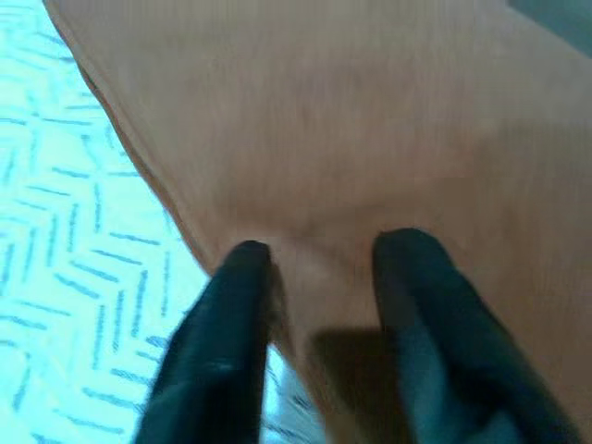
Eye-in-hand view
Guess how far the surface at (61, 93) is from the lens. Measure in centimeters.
26.9cm from the camera.

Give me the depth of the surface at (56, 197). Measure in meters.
Roughly 0.235m from the viewpoint.

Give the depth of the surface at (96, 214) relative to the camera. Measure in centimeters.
Estimated at 22.7cm.

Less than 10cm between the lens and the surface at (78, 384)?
No.

